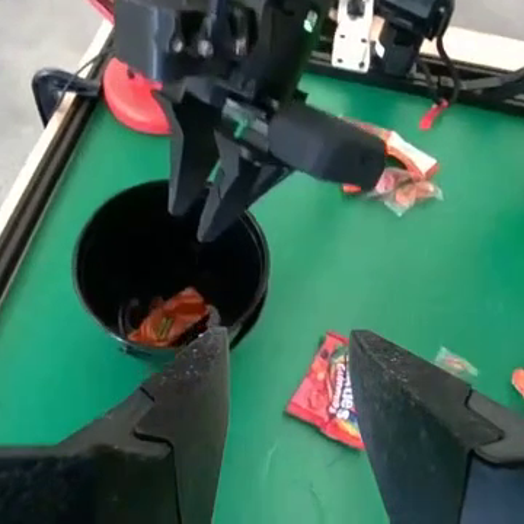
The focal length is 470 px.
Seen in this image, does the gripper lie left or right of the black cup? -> right
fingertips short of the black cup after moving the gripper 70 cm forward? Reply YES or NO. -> NO
